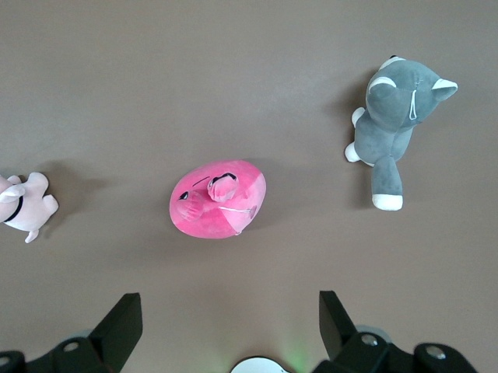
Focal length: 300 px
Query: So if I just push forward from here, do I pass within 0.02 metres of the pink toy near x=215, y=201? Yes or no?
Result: No.
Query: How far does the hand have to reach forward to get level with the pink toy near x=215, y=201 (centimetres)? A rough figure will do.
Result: 33
